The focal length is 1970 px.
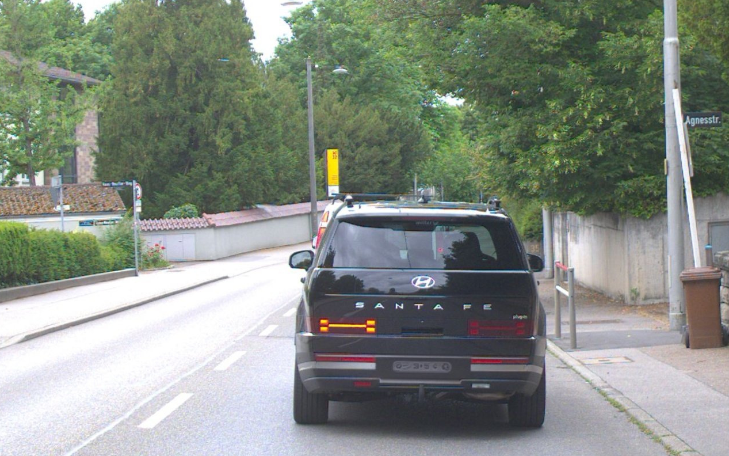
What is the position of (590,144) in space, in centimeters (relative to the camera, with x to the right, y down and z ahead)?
(370, -135, 3229)

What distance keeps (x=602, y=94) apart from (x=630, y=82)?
841 mm

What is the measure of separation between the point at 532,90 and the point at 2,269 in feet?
39.6

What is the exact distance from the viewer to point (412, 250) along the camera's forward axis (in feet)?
51.6

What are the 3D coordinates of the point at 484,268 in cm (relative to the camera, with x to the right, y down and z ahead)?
(84, 29, 1390)

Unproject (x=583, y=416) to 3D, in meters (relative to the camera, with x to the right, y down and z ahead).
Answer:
(1.80, 1.53, 16.15)

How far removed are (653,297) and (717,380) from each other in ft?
46.6

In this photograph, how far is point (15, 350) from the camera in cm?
2657

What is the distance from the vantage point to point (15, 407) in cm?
1716

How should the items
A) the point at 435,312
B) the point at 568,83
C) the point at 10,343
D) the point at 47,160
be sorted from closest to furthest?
1. the point at 435,312
2. the point at 10,343
3. the point at 568,83
4. the point at 47,160

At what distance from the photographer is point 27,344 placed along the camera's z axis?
27.8 metres

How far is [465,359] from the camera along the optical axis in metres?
13.7

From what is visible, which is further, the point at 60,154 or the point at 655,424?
the point at 60,154

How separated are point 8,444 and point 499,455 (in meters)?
3.49

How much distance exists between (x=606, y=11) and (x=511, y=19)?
186 cm

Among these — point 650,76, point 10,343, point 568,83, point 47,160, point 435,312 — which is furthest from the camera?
point 47,160

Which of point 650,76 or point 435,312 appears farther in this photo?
point 650,76

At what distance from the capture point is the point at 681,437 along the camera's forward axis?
1433 centimetres

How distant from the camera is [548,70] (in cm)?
3324

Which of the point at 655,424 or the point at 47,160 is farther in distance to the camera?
the point at 47,160

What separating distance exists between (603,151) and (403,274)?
62.9ft

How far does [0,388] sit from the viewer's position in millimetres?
19618

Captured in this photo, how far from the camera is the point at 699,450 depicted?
13.7 m
